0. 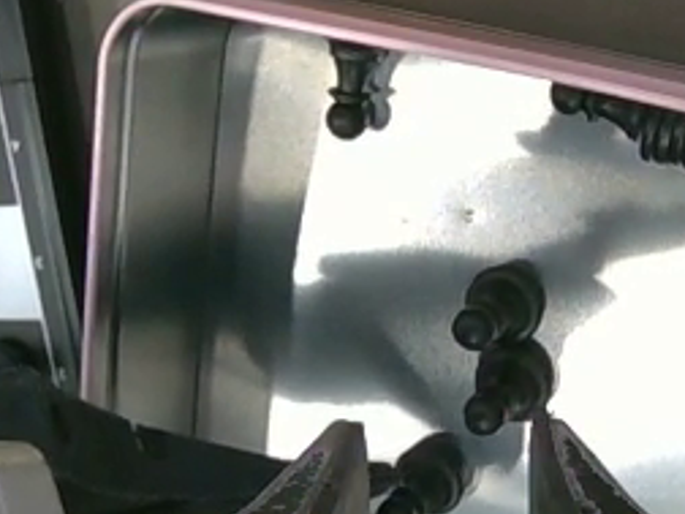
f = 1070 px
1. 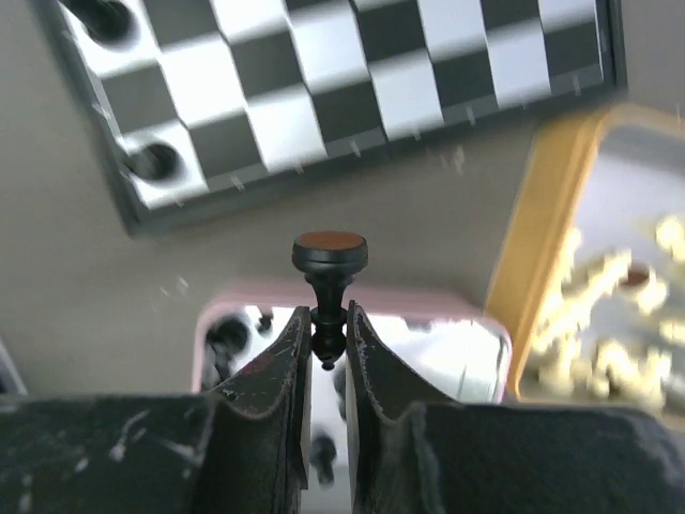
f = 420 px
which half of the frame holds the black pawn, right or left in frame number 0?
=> Right
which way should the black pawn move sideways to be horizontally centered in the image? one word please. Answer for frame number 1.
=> Right
